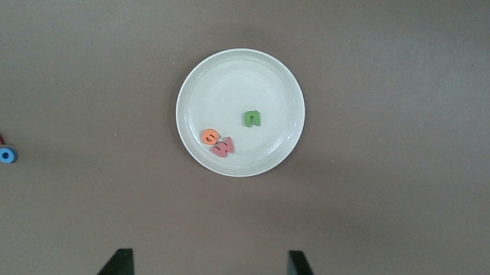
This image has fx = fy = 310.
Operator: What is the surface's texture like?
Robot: Smooth and plain, with a few tiny specks
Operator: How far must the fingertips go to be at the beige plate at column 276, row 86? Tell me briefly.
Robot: Measured from the fingertips, the beige plate at column 276, row 86 is 365 mm away.
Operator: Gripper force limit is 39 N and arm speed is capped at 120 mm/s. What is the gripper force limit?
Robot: The gripper force limit is 39 N.
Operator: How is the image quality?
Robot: The image is slightly soft and low in resolution, with dim, fairly even lighting.
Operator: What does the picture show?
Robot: A round white plate holding a few small colourful pieces sits on a plain grey-brown surface, with another blue piece at the left edge and dark gripper tips at the bottom.
